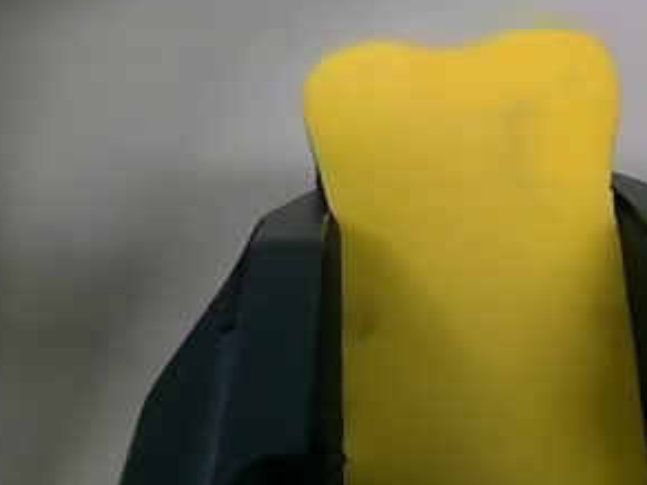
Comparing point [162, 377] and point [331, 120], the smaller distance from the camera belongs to point [162, 377].
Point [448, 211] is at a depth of 8.8 centimeters.
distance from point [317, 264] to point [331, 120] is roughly 2.2 centimeters
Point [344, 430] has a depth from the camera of 8.4 centimeters.
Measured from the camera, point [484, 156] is 8.9 centimeters away.
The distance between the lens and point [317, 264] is 7.7 centimeters.
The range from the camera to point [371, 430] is 8.3 centimeters.
